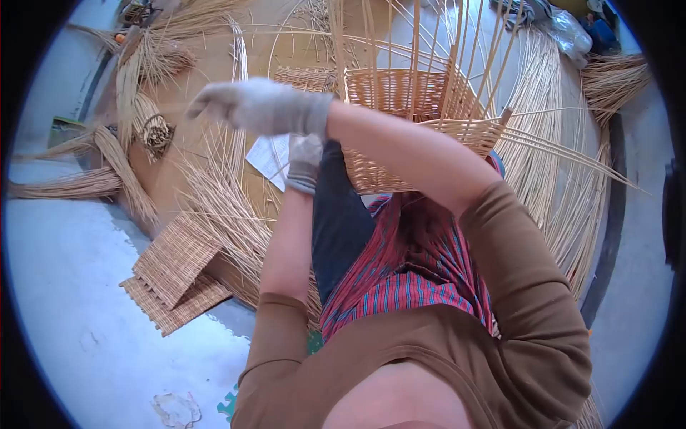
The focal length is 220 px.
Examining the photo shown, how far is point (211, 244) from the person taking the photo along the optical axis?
818 millimetres

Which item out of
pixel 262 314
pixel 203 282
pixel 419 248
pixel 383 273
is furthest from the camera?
pixel 203 282

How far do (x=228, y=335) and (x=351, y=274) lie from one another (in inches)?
23.94

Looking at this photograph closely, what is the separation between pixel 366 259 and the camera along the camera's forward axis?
1.527 feet

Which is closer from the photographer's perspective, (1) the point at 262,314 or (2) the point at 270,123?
(2) the point at 270,123

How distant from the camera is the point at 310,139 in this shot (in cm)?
35.1

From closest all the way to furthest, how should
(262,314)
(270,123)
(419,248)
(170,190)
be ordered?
(270,123) → (262,314) → (419,248) → (170,190)

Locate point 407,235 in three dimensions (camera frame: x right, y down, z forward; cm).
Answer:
(18.5, 6.3, 62.7)

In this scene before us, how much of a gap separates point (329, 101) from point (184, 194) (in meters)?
1.042

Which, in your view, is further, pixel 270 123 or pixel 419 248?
pixel 419 248

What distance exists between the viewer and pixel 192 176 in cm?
89.1

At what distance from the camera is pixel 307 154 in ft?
1.141

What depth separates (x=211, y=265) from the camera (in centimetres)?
91.3

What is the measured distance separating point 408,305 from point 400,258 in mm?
173

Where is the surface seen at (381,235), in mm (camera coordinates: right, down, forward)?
(87, 50, 513)

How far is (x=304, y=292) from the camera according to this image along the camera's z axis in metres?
0.374

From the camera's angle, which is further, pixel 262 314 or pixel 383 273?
pixel 383 273

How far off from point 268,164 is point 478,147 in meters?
0.763

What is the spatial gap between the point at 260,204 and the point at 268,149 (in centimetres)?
23.6

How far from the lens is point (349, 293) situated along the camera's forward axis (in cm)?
45.6

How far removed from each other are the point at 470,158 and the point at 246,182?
2.896ft

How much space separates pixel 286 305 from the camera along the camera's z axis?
33.8cm

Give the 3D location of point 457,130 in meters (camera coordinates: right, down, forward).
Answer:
(0.204, -0.152, 0.339)
